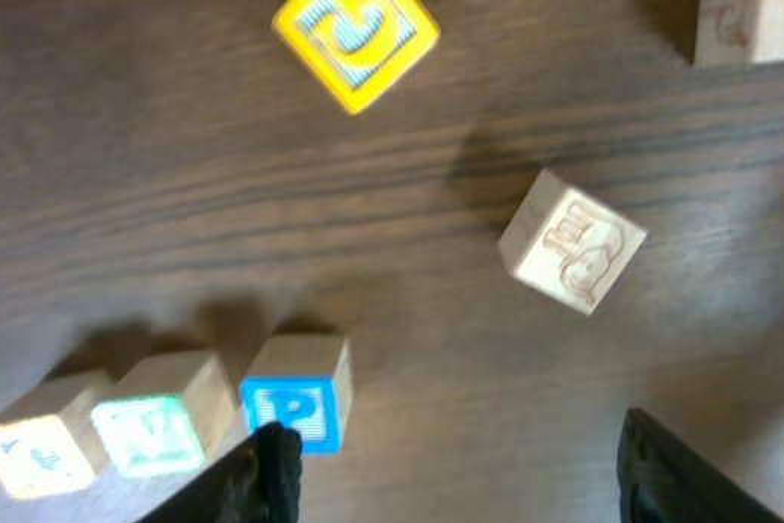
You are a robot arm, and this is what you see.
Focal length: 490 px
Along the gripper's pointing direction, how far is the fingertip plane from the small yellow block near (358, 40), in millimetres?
66 millimetres

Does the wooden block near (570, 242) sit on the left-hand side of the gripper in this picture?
no

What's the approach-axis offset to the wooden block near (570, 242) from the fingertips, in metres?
0.065 metres

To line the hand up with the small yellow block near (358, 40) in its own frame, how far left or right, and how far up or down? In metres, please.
left: 0.020 metres, up: 0.071 metres

